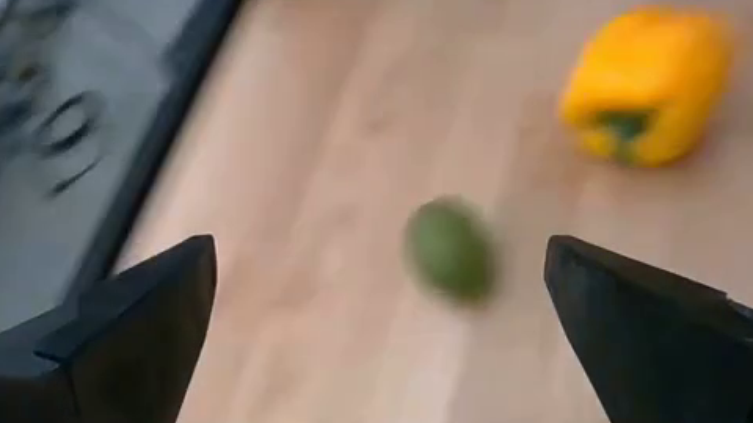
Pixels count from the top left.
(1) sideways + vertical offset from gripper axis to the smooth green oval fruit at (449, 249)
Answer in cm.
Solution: right by 5.1 centimeters; down by 7.7 centimeters
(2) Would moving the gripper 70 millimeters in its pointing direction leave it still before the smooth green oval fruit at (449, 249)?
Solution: yes
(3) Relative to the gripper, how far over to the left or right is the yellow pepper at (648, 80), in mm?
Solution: right by 142 millimeters
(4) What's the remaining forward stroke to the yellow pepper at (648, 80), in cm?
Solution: about 15.3 centimeters
